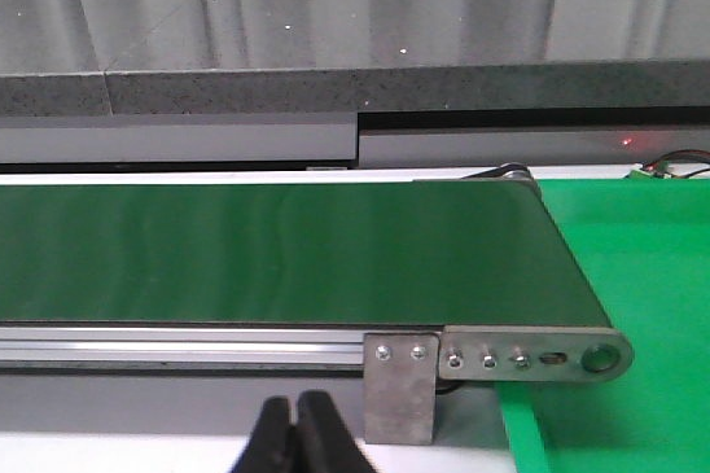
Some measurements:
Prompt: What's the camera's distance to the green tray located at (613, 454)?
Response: approximately 30.1 cm

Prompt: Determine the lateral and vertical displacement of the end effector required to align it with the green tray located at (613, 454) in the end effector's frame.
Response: 14.7 cm to the right, 11.5 cm down

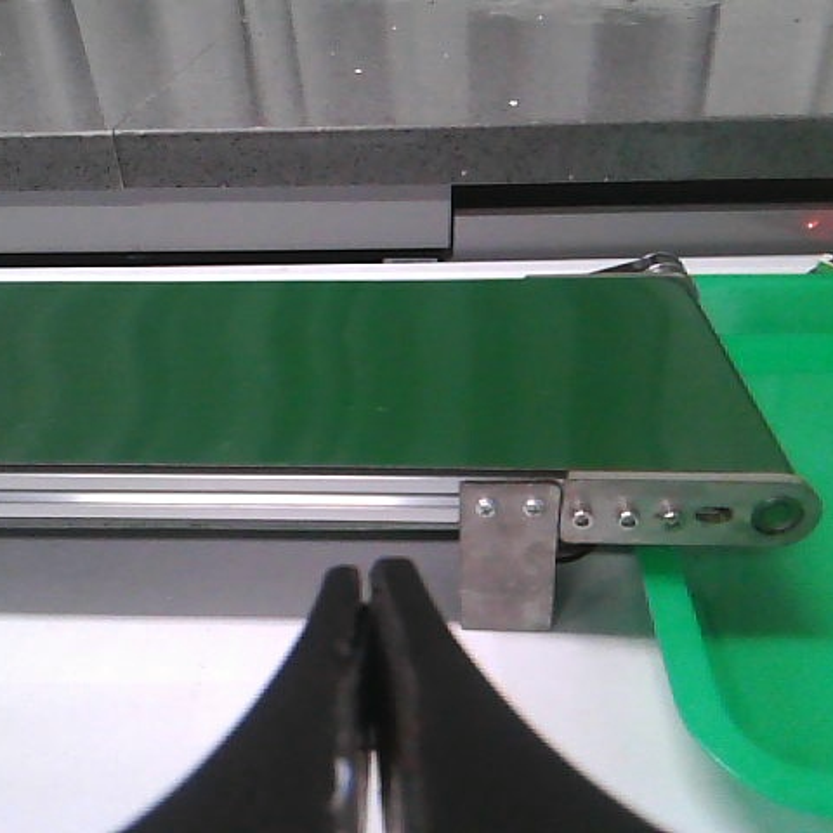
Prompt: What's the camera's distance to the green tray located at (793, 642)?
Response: approximately 30.1 cm

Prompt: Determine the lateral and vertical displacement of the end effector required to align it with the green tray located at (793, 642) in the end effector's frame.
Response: 14.6 cm to the right, 11.5 cm down

